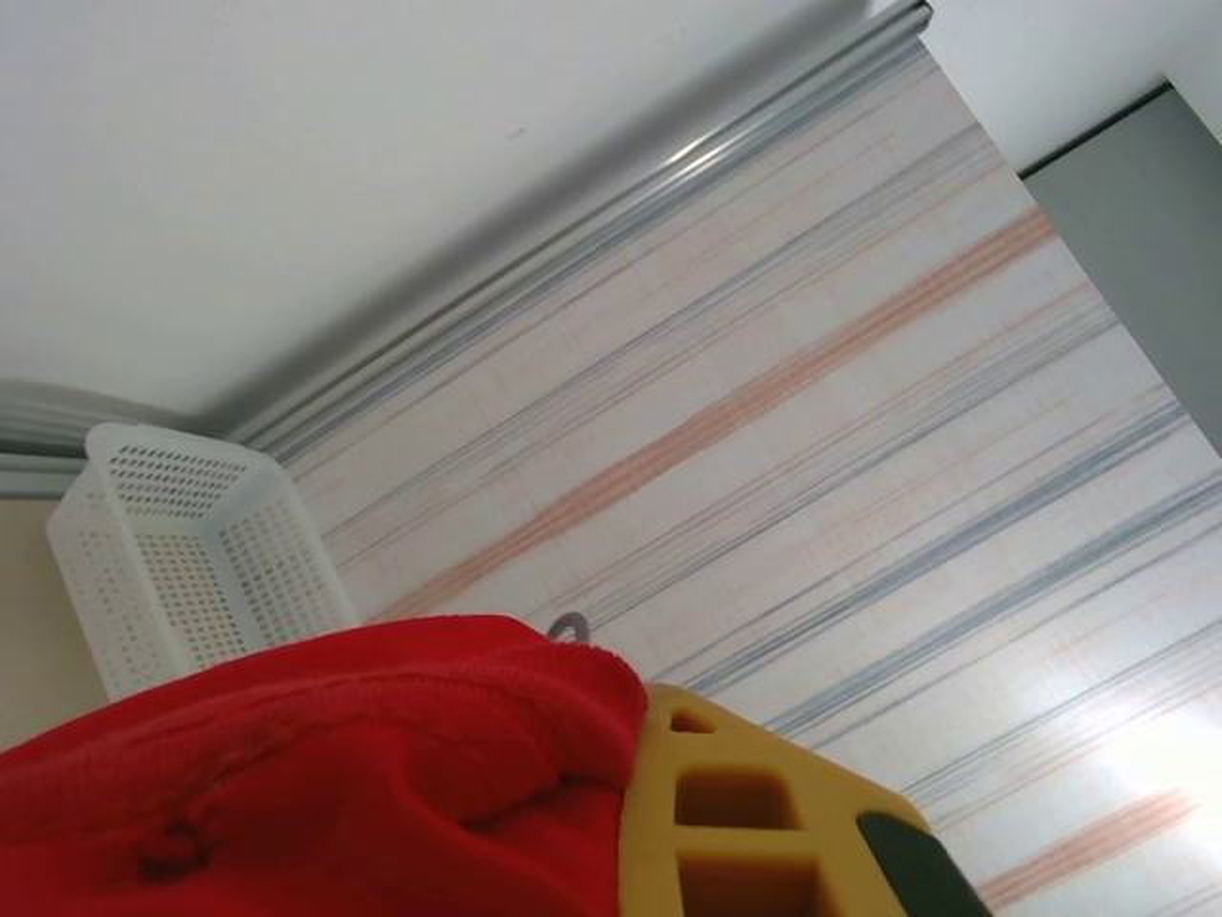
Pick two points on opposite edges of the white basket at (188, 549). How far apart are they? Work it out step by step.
Real size ≈ 24.5 cm
Opposite edges: (68, 584), (297, 499)
Size in pixels = sqrt((297 - 68)^2 + (584 - 499)^2) = 244 px
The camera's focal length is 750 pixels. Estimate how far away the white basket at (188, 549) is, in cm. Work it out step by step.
Depth = focal length * real size / size in pixels = 750 * 24.5 / 244 = 75.3 cm
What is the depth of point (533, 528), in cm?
80.4
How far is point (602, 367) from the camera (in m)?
0.801
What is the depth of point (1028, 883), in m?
0.696
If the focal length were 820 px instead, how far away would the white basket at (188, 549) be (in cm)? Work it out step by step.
Depth = focal length * real size / size in pixels = 820 * 24.5 / 244 = 82.3 cm
